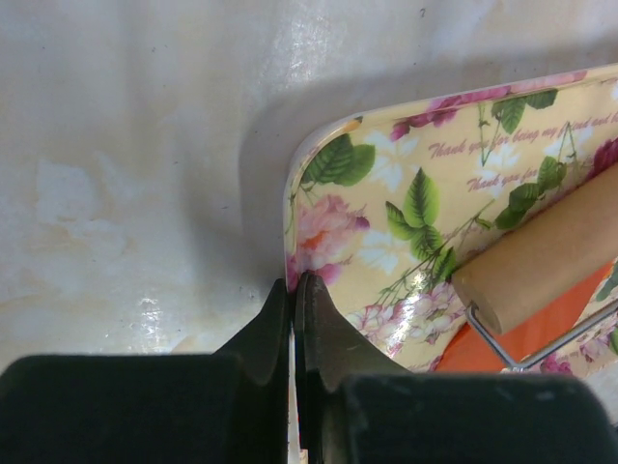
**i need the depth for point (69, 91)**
Point (69, 91) sits about 3.7 inches away.

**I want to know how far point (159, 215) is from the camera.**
4.7 inches.

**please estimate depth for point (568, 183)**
7.0 inches, roughly.

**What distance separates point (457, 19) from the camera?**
It's about 4.9 inches away.

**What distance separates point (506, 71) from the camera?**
5.6 inches, roughly.

